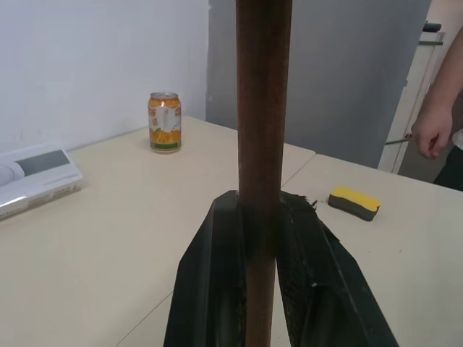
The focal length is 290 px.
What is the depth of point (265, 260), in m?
0.087
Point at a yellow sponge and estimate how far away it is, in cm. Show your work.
Position in the image: (357, 204)
Opposite edges: (331, 193), (377, 212)
Size in pixels = √((377 - 331)² + (212 - 193)²) = 50 px
Real size ≈ 6.6 cm
Depth = focal length · real size / size in pixels = 290 · 6.6 / 50 = 38.3 cm
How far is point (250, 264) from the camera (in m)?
0.088
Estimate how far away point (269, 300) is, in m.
0.096
